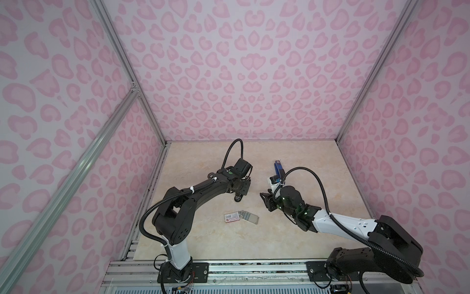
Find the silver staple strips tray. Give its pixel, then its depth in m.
(248, 216), 0.900 m
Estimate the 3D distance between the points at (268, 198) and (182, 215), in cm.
38.1
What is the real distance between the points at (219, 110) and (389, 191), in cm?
96.6
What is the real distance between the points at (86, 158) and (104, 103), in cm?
25.4
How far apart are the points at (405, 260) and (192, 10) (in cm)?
106.3
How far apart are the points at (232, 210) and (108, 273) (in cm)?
57.1
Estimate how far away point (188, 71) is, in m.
0.91
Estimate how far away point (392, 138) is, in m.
0.85
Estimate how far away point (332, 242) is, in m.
0.83
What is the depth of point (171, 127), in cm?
116.9
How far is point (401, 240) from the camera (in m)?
0.46
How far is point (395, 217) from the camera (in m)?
0.84
